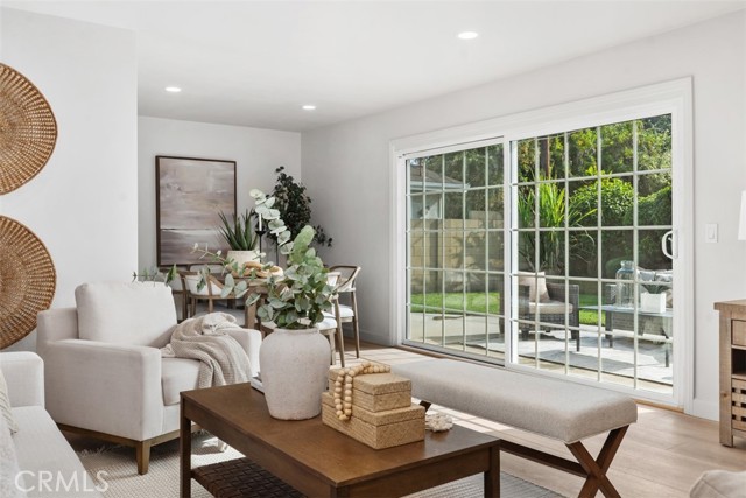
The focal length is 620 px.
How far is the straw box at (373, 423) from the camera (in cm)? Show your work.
Endpoints: (321, 417), (426, 431)
True span ≈ 35.4 cm
Span in the image = √((426 - 321)² + (431 - 417)²) = 106 px
Depth = focal length × true span / span in the image = 620 × 35.4 / 106 = 207.1 cm
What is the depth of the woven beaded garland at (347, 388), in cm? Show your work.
Endpoints: (385, 364), (338, 419)
True span ≈ 24.4 cm
Span in the image = √((385 - 338)² + (419 - 364)²) = 72 px
Depth = focal length × true span / span in the image = 620 × 24.4 / 72 = 210.1 cm
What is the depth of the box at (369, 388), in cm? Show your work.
Endpoints: (328, 389), (411, 394)
True span ≈ 27.9 cm
Span in the image = √((411 - 328)² + (394 - 389)²) = 83 px
Depth = focal length × true span / span in the image = 620 × 27.9 / 83 = 208.4 cm
